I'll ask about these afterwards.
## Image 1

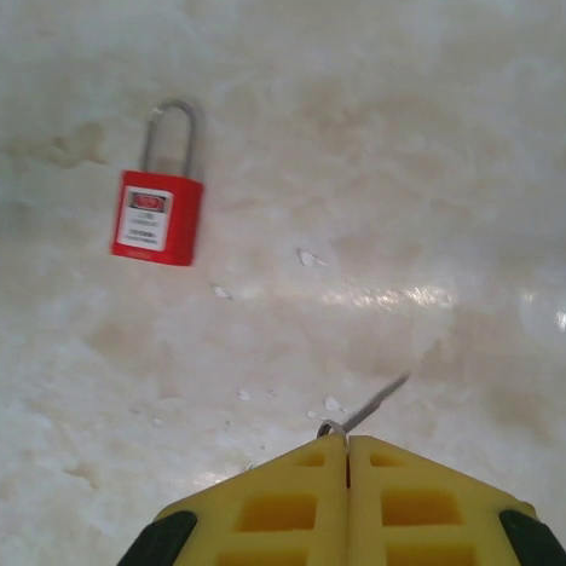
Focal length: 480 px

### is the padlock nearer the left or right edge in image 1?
Left

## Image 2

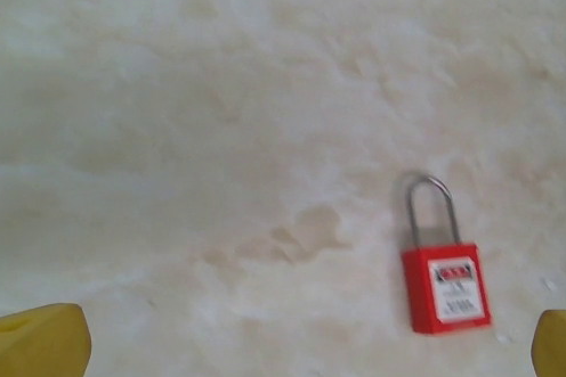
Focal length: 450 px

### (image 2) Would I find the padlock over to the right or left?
Right

